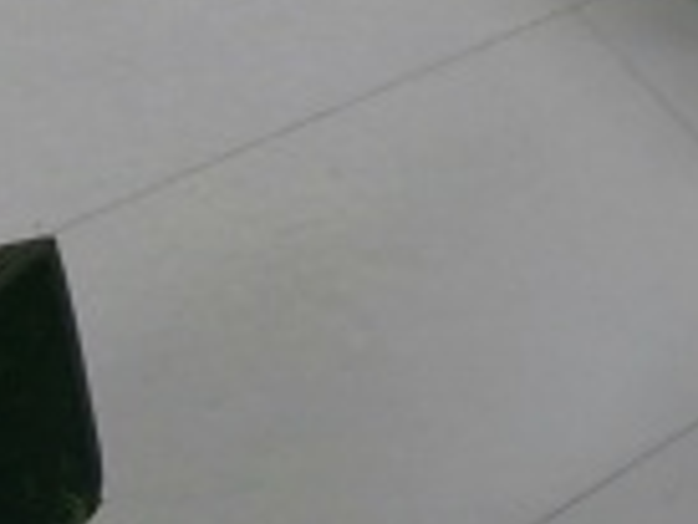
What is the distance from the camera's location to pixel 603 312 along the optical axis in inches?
7.58

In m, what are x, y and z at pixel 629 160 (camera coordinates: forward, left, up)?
(0.212, -0.055, 0.020)

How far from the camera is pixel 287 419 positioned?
7.29 inches

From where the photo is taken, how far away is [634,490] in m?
0.172

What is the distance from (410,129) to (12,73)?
77 mm

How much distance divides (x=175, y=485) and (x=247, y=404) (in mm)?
17

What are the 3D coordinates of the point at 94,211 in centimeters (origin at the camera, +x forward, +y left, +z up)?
(21.3, 4.4, 0.8)

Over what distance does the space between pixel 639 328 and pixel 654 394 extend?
1.4 centimetres

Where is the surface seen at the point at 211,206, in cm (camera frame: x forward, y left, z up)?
(21.2, 2.4, 1.0)

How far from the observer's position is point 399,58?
0.761 ft

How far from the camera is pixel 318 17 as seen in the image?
0.240 m

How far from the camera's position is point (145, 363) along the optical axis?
7.63 inches

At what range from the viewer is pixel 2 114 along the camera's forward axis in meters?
0.228

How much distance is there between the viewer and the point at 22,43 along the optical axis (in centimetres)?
23.9

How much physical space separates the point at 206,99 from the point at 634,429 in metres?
0.106

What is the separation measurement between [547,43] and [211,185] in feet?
0.246

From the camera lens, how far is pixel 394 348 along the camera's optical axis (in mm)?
192

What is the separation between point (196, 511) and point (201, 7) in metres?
0.112
